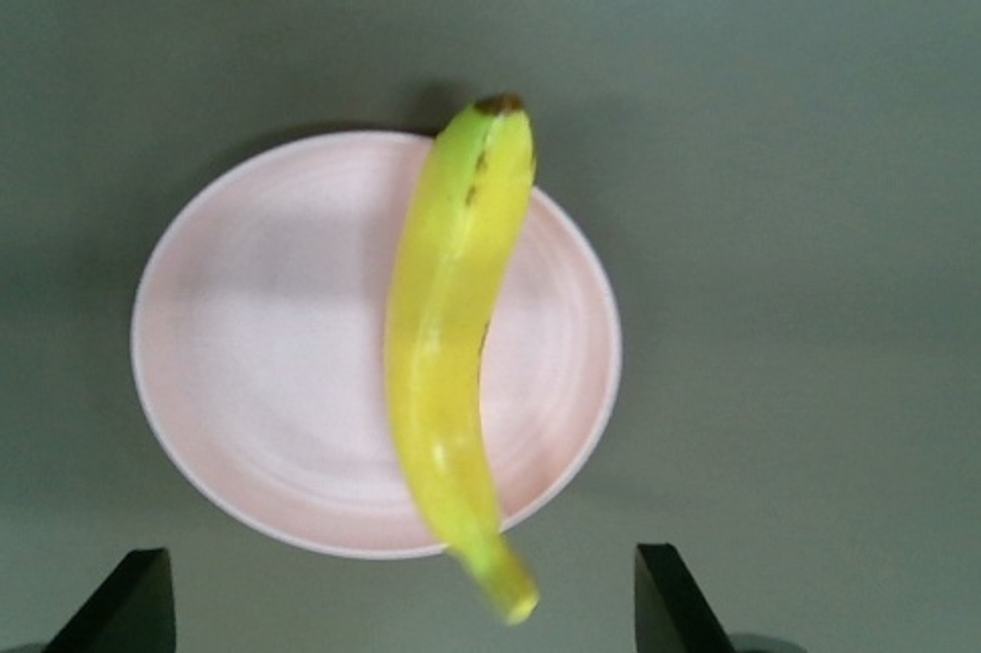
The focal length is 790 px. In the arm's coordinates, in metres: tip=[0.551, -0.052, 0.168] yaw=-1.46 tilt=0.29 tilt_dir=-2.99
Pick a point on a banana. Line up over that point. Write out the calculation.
Banana: pixel (456, 332)
Where the gripper would land: (418, 300)
Offset right in the picture ~ 0.014 m
Offset up in the picture ~ -0.013 m
Picture right, in the arm's axes = (cos(yaw), sin(yaw)) = (cos(-1.46), sin(-1.46)) = (0.111, -0.994)
Picture up, in the arm's axes = (-sin(yaw), cos(yaw)) = (0.994, 0.111)
Move = offset right * picture right + offset up * picture up = 0.014 * (0.111, -0.994) + (-0.013) * (0.994, 0.111) = (-0.011, -0.015) m
New position = tip + move = (0.551, -0.052) + (-0.011, -0.015) = (0.540, -0.067) m
Distance to move = sqrt((-0.011)**2 + (-0.015)**2) = 0.019 m
Lined up already (within 0.02 m)? 0.019 < 0.02, so yes
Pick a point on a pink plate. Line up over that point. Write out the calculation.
Pink plate: pixel (251, 354)
Where the gripper would land: (418, 300)
Offset right in the picture ~ -0.072 m
Offset up in the picture ~ -0.043 m
Picture right, in the arm's axes = (cos(yaw), sin(yaw)) = (cos(-1.46), sin(-1.46)) = (0.111, -0.994)
Picture up, in the arm's axes = (-sin(yaw), cos(yaw)) = (0.994, 0.111)
Move = offset right * picture right + offset up * picture up = -0.072 * (0.111, -0.994) + (-0.043) * (0.994, 0.111) = (-0.051, 0.067) m
New position = tip + move = (0.551, -0.052) + (-0.051, 0.067) = (0.500, 0.015) m
Distance to move = sqrt((-0.051)**2 + 0.067**2) = 0.084 m
Lined up already (within 0.02 m)? 0.084 >= 0.02, so no
